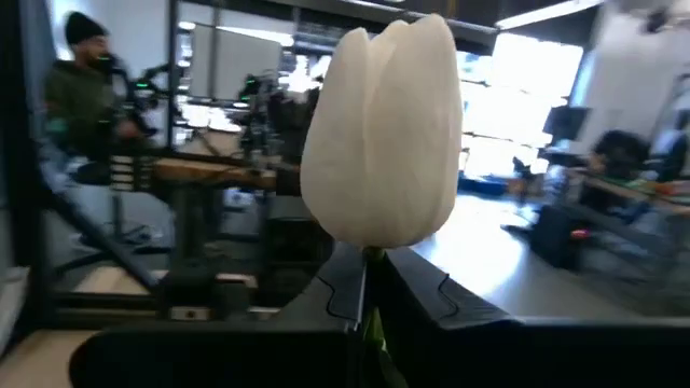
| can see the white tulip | true |
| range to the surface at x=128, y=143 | 1.624 m |
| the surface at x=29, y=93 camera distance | 0.438 m |
